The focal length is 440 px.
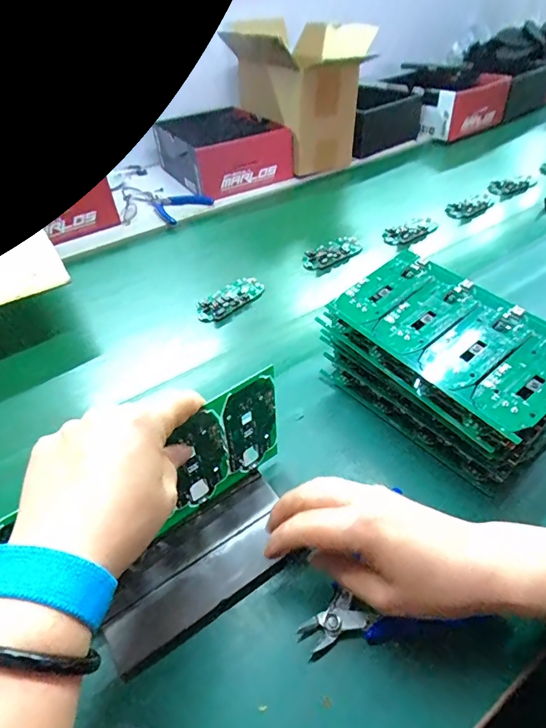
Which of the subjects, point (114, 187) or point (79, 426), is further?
point (114, 187)

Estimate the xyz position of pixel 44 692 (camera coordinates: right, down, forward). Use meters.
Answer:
(-0.081, 0.117, 0.156)

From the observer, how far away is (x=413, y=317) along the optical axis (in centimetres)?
37.5

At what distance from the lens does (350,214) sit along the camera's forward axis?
2.871 ft

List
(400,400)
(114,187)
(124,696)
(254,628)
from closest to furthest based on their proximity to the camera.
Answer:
(124,696), (254,628), (400,400), (114,187)

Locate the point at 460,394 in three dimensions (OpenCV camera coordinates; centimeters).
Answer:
(13.8, 2.2, 32.4)

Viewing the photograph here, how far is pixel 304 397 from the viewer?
0.44 meters

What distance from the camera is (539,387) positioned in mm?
319

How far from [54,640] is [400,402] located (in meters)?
0.31

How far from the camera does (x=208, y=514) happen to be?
13.68 inches

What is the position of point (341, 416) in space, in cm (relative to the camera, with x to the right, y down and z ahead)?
(6.6, 5.0, 42.3)

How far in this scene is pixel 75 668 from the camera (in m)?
0.17

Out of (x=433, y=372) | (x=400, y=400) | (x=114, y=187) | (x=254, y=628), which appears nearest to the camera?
(x=254, y=628)

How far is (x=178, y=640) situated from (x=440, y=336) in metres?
0.29

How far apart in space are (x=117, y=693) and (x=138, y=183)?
2.667 ft

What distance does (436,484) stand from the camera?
0.36 metres

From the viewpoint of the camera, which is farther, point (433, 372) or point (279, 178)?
point (279, 178)

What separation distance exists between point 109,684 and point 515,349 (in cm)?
36.0

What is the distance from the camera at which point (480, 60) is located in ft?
3.32

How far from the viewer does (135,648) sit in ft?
0.92

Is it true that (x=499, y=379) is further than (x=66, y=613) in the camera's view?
Yes

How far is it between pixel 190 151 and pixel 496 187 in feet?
1.71

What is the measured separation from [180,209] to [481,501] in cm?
62.3
